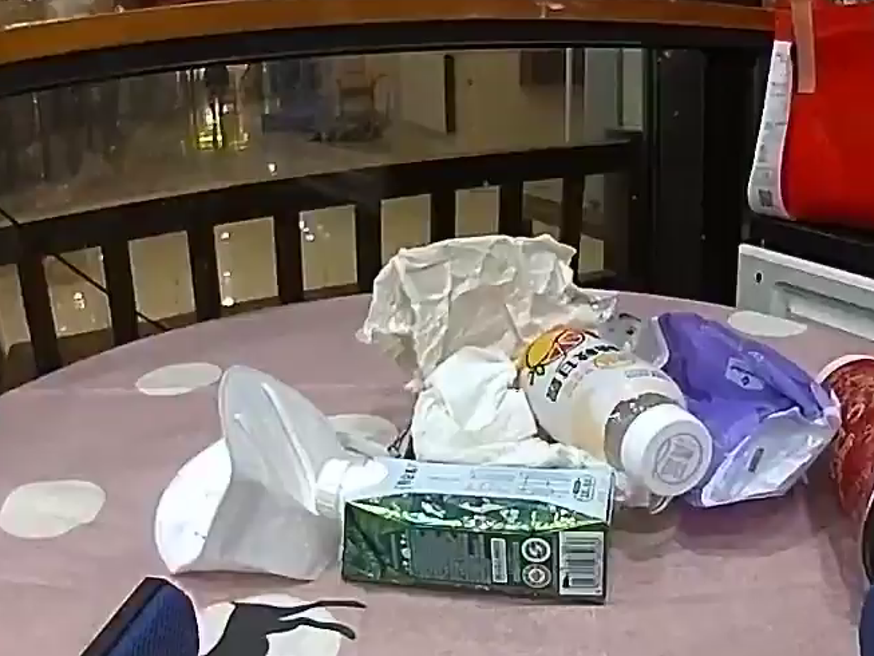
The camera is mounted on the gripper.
Q1. Across the image, toward the crumpled tissue, which way does the white pouch need to go? Left or right?
A1. right

Q2. Compared to the purple wrapper, is the crumpled tissue down or up on screen?
A2. up

Q3. To get to the green carton at (478, 532) in this view, which way must the purple wrapper slide, left or right?
A3. left

Q4. The toppled plastic bottle is fixed in place; which horizontal direction should the crumpled tissue be shifted to reach it?
A4. right

Q5. Direction in the image for moving the green carton at (478, 532) to the toppled plastic bottle? Answer up or down.
A5. up

Q6. Which vertical direction in the frame gets the white pouch over to the crumpled tissue?
A6. up

